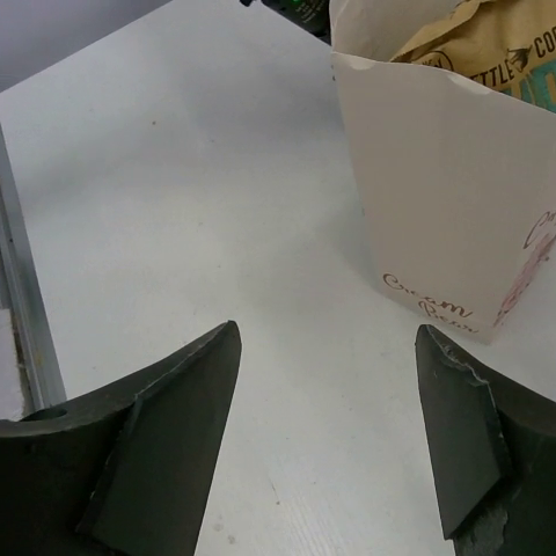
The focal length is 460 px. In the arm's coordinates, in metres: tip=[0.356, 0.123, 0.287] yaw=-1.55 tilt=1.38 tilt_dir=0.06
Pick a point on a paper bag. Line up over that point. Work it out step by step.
Paper bag: pixel (462, 197)
Spot straight below the gripper: (386, 451)
Gap right in the picture ≈ 0.059 m
Gap up in the picture ≈ 0.104 m
Picture right, in the arm's axes = (cos(yaw), sin(yaw)) = (cos(-1.55), sin(-1.55)) = (0.021, -1.000)
Picture up, in the arm's axes = (-sin(yaw), cos(yaw)) = (1.000, 0.021)
Move = gap right × picture right + gap up × picture up = 0.059 × (0.021, -1.000) + 0.104 × (1.000, 0.021) = (0.105, -0.057) m
New position = tip + move = (0.356, 0.123) + (0.105, -0.057) = (0.461, 0.066) m
Distance to move = √(0.105² + (-0.057)²) = 0.119 m
Lined up to begin with (within 0.02 m)? 0.119 ≥ 0.02, so no
